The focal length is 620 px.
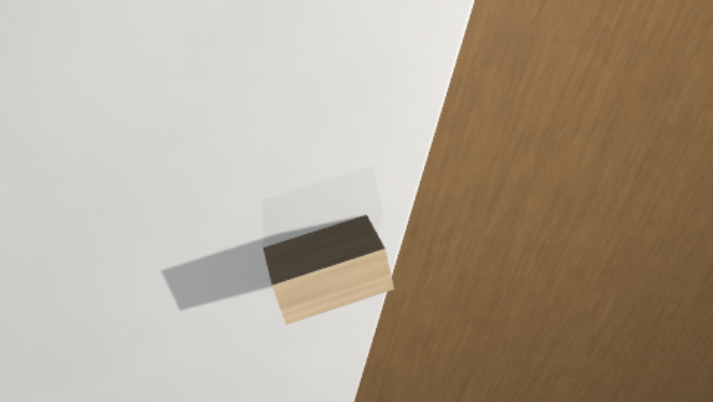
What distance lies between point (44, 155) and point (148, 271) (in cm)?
5.8

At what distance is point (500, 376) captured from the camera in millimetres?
1619

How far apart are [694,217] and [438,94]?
4.943ft

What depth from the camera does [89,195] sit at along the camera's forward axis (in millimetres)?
213

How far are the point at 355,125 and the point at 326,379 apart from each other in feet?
0.412

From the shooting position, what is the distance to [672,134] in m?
1.375

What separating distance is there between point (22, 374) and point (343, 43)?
18.1cm

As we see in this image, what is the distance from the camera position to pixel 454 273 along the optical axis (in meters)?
1.407

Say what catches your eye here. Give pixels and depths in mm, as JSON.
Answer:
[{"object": "block", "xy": [327, 268], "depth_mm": 224}]

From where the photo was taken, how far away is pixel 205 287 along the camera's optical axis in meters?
0.244

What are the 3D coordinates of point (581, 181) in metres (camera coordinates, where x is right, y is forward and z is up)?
(0.491, 1.373, 0.041)

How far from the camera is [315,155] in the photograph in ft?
0.751

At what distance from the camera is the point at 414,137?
236 millimetres

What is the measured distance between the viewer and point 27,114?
0.641 ft

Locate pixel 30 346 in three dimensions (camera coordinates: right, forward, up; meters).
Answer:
(-0.128, 0.236, -0.057)
